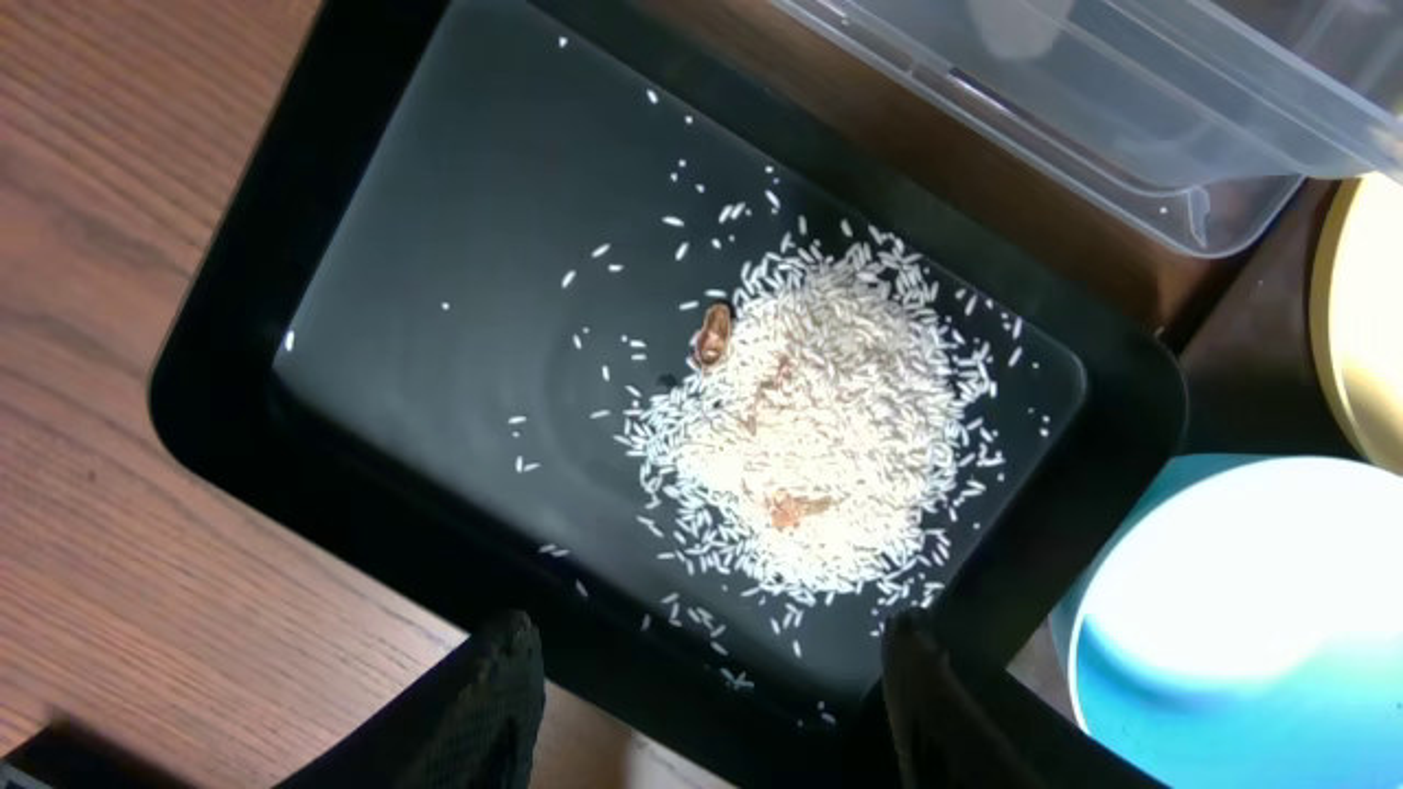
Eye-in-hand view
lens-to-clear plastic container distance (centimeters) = 17.0
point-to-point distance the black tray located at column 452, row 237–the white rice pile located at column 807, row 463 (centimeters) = 14.3
